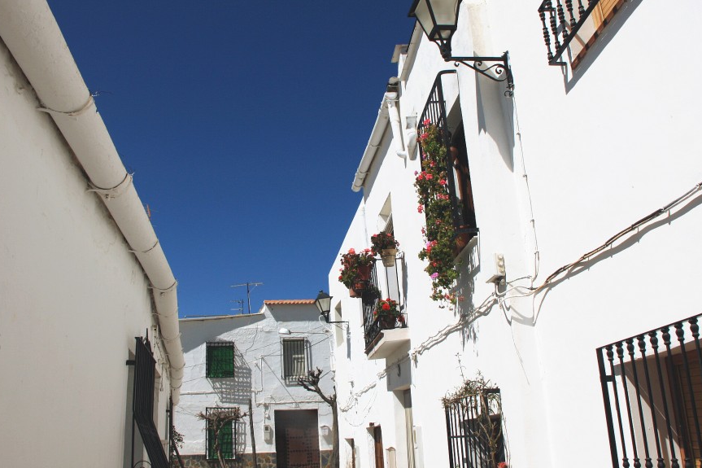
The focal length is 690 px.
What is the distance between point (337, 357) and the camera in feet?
53.1

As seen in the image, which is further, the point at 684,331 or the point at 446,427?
the point at 446,427

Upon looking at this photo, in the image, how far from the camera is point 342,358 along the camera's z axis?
15.4m

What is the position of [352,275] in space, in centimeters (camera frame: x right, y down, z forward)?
(2, 62, 1024)

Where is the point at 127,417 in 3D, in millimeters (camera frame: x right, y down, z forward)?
(-2080, 1702, 6359)

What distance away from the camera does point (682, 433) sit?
390 cm

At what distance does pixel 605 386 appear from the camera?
4175 millimetres

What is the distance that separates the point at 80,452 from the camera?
4675 mm

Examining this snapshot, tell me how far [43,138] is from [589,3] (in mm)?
3413

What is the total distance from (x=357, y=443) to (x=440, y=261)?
7.72 meters

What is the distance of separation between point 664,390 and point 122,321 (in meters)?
4.58

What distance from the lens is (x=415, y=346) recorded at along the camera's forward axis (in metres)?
8.52

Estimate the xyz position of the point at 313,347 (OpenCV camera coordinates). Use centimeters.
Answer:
(-142, 427, 2601)

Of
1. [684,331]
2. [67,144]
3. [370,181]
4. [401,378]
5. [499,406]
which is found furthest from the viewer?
[370,181]

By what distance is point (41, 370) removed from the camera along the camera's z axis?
153 inches

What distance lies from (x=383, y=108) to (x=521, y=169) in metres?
4.56

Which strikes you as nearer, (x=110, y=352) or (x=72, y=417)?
(x=72, y=417)

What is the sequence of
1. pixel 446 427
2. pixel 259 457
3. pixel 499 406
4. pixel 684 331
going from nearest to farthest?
pixel 684 331 → pixel 499 406 → pixel 446 427 → pixel 259 457

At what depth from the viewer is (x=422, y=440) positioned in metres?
7.97

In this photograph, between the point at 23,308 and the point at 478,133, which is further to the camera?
the point at 478,133

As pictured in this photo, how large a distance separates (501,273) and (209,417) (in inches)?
802

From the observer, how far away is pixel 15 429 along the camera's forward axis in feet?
11.3

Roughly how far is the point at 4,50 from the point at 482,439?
4519 mm
